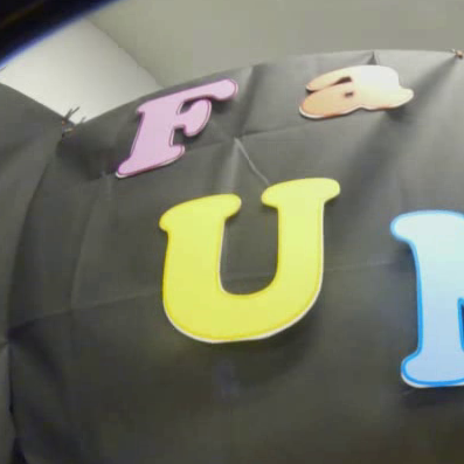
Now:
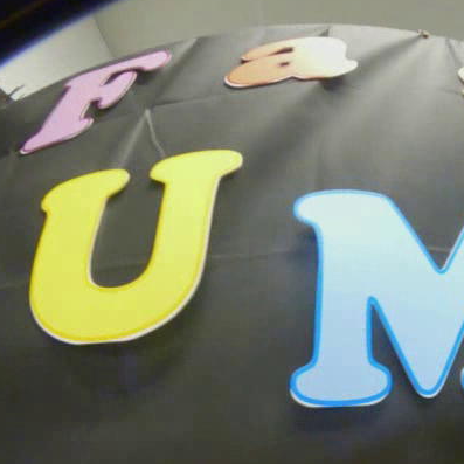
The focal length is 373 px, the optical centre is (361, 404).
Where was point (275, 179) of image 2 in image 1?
[367, 202]
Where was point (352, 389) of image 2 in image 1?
[450, 372]
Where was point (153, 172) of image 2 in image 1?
[264, 197]
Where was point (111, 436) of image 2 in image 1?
[241, 419]
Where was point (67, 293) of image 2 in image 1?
[200, 301]
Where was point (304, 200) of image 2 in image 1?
[398, 221]
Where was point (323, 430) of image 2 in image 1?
[425, 407]
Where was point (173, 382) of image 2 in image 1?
[300, 372]
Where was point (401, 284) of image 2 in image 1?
out of view
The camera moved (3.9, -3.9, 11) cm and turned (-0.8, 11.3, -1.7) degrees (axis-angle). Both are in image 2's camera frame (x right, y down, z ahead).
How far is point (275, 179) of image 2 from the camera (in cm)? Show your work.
Match in image 1: (367, 202)
Lens distortion: too large to triangulate
Depth ≈ 42.7 cm
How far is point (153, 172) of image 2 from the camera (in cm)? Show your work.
Match in image 1: (264, 197)
Lens distortion: too large to triangulate
Depth ≈ 39.3 cm
